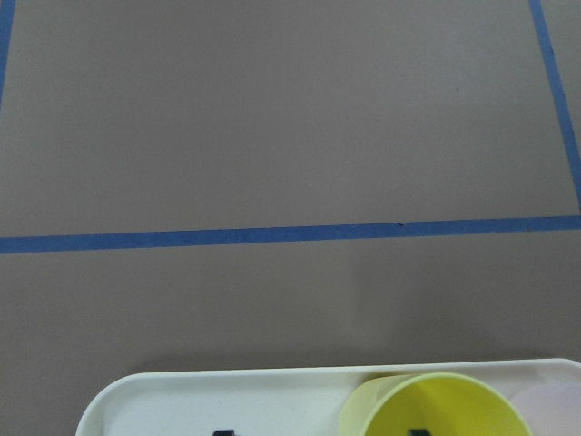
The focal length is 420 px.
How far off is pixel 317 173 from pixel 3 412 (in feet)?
0.759

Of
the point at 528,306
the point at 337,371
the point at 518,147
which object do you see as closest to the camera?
the point at 337,371

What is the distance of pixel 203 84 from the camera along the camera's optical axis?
0.296 meters

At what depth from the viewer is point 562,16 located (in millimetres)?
336

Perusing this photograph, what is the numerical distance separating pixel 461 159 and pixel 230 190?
162mm

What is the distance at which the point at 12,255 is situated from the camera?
25.5cm

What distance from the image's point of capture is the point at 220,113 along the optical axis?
0.291 m

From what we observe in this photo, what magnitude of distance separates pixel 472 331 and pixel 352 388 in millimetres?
84

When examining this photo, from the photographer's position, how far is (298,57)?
30.7cm

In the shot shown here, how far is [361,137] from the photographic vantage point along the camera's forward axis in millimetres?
294

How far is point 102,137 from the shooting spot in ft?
0.917

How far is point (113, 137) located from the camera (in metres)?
0.280

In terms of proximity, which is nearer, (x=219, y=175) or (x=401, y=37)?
(x=219, y=175)

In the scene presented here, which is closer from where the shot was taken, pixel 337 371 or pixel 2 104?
pixel 337 371

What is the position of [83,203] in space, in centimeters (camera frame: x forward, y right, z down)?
(26.7, -13.1, -1.1)

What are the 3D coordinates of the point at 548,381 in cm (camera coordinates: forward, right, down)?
(25.7, 15.7, 9.8)

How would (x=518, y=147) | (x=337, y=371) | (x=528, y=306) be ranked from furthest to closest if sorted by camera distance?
(x=518, y=147) → (x=528, y=306) → (x=337, y=371)

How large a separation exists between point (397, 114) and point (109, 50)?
0.208 metres

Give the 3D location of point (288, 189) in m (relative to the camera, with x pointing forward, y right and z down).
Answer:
(0.280, -0.002, -0.021)

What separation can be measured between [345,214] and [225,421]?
144 millimetres

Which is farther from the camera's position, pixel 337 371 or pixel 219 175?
pixel 219 175

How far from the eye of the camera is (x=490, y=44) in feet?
1.061

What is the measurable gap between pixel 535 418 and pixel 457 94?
0.719 ft
